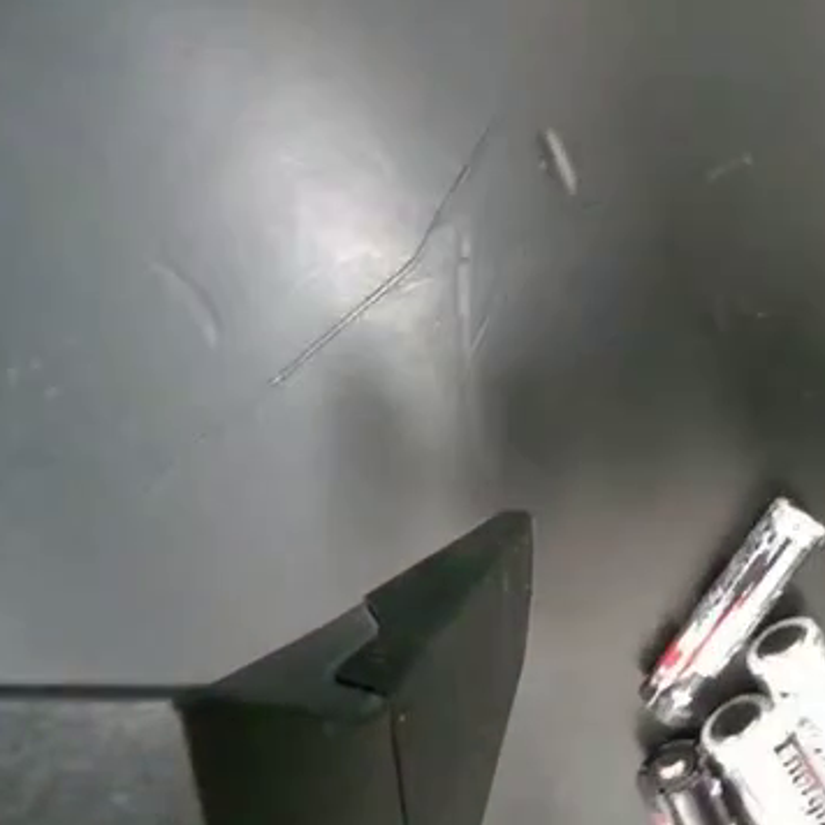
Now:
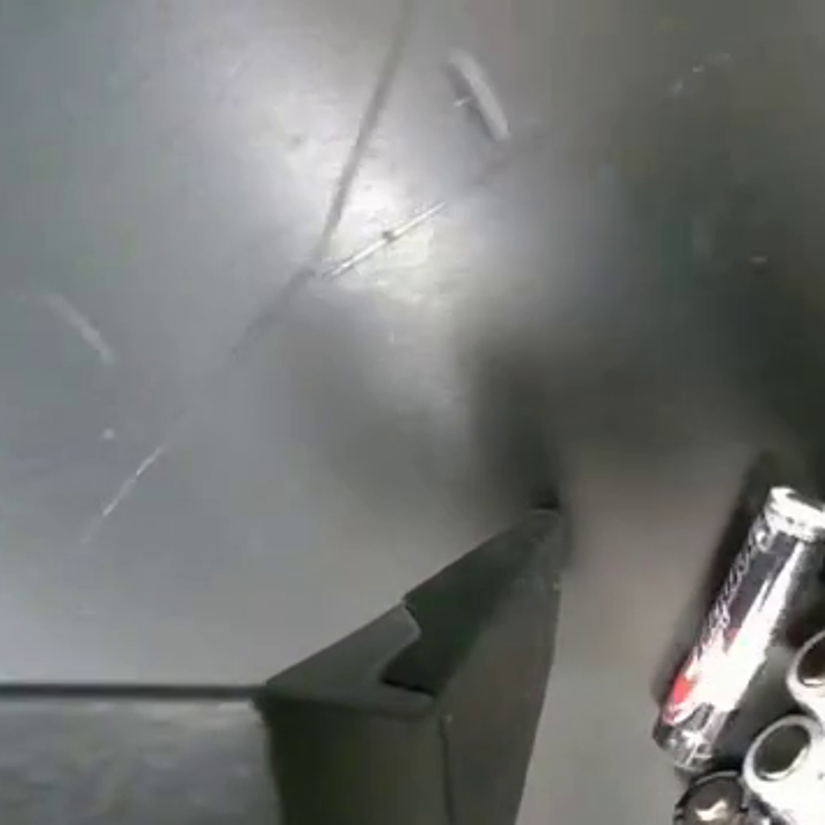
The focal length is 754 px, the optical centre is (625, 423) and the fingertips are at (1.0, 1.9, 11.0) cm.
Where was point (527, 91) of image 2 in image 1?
[598, 162]
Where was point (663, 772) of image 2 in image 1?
[631, 740]
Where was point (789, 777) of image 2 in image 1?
[738, 742]
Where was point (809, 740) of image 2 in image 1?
[760, 713]
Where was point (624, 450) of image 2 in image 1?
[620, 464]
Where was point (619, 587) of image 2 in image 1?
[612, 574]
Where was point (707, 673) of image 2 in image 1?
[695, 645]
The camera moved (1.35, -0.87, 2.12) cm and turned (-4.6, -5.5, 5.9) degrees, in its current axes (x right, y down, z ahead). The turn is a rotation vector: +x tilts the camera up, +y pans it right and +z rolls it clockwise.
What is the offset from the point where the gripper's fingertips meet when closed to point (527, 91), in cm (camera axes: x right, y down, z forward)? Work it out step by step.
In image 1: (598, 162)
Lens distortion: small
With the camera's turn undone = (598, 162) rotated by (4.6, 5.5, -5.9) degrees = (640, 93)
Disparity in x = 640 - 527 = 113 px
Pixels from centre = 640 - 625 = 15 px
Depth = (focal length × move right - pixels from centre × move ahead) / disparity = (754 × 1.35 - 15 × 2.12) / 113 = (1017.9 - 31.8) / 113 = 986.1 / 113 = 8.7 cm
Right of the camera = (x - centre x) × depth / focal length = (527 - 625) × 8.7 / 754 = -1.1 cm
Down from the camera = (y - centre y) × depth / focal length = (91 - 423) × 8.7 / 754 = -3.8 cm
Offset = (right, down, depth) - fingertips = (-1.1, -3.8, 8.7) - (1.0, 1.9, 11.0) = (-2.1, -5.7, -2.3) cm
Would the fingertips close on that exact spot? no
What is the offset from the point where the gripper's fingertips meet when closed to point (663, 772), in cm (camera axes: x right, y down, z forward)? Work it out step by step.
In image 1: (631, 740)
Lens distortion: small
With the camera's turn undone = (631, 740) rotated by (4.6, 5.5, -5.9) degrees = (731, 667)
Disparity in y = 667 - 772 = -105 px
Pixels from centre = 667 - 423 = 244 px
Depth = (focal length × move down - pixels from centre × move ahead) / disparity = (754 × (-0.87) - 244 × 2.12) / (-105) = (-655.98 - 517.28) / (-105) = -1173.26 / (-105) = 11.2 cm
Right of the camera = (x - centre x) × depth / focal length = (663 - 625) × 11.2 / 754 = 0.6 cm
Down from the camera = (y - centre y) × depth / focal length = (772 - 423) × 11.2 / 754 = 5.2 cm
Offset = (right, down, depth) - fingertips = (0.6, 5.2, 11.2) - (1.0, 1.9, 11.0) = (-0.4, 3.3, 0.2) cm
Would the fingertips close on that exact spot? no
